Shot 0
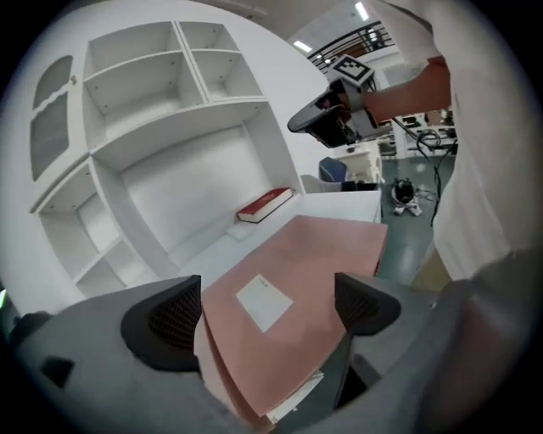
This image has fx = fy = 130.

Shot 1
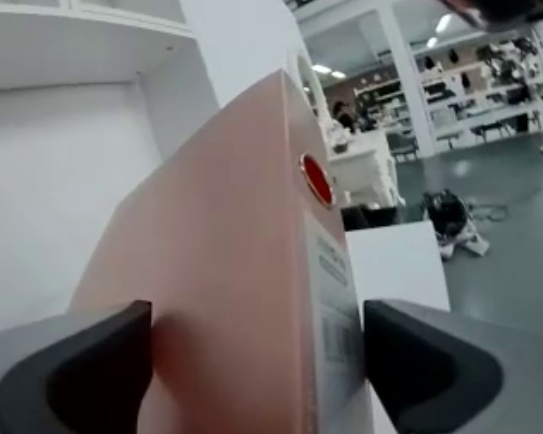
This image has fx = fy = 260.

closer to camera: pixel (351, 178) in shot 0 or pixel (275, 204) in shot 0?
Pixel (275, 204) in shot 0
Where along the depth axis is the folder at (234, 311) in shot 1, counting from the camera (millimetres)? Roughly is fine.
92 mm
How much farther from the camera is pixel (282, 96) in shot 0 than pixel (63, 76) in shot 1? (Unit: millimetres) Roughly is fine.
446 mm
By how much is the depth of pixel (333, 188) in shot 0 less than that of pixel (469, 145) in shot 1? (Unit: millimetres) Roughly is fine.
2411 mm
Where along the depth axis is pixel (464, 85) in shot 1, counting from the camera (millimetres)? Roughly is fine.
3393 mm
